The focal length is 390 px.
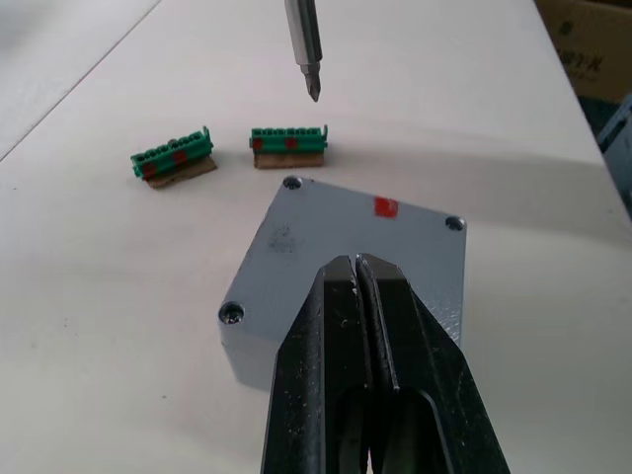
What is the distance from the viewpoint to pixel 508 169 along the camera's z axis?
0.265 meters

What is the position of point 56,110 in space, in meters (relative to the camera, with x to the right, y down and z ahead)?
(-0.183, -0.088, 0.270)

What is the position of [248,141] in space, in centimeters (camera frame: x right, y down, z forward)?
(-4.6, -6.3, 26.1)

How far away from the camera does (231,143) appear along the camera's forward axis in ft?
0.851

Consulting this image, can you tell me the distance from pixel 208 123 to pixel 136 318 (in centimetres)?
14.7

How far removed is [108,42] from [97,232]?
0.210 meters

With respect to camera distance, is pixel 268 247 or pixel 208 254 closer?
pixel 268 247

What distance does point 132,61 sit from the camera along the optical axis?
31.3 centimetres

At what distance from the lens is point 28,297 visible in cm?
18.3

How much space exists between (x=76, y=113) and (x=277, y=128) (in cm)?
14.7

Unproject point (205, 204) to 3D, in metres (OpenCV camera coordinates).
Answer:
(-0.064, -0.018, 0.226)

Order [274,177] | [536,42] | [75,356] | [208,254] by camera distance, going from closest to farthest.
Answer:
[75,356]
[208,254]
[274,177]
[536,42]

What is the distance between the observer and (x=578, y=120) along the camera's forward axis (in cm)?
30.5

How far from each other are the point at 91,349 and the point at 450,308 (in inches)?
6.00

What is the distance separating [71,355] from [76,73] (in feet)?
0.770

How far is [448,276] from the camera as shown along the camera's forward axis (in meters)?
0.141

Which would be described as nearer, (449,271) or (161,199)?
(449,271)

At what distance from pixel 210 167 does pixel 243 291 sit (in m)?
0.133

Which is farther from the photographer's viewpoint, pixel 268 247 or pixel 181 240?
pixel 181 240

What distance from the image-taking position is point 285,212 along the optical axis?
0.154m

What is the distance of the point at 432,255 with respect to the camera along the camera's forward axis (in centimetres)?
14.7

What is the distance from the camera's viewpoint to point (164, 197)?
22.7cm

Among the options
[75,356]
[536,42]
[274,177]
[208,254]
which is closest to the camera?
[75,356]
